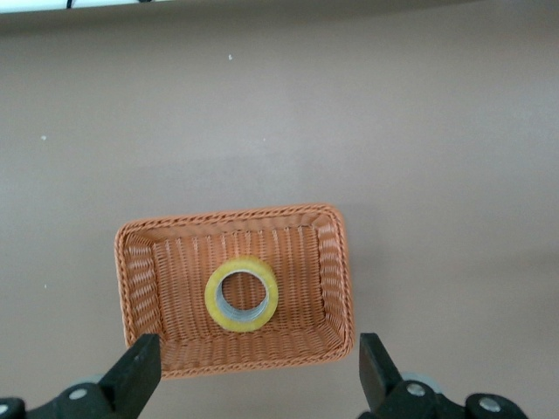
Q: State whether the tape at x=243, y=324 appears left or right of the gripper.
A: Pretty sure it's left.
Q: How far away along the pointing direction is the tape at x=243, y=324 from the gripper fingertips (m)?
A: The tape at x=243, y=324: 0.348 m.
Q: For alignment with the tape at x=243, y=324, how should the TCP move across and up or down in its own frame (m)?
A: Move the gripper 0.051 m left and 0.141 m down.
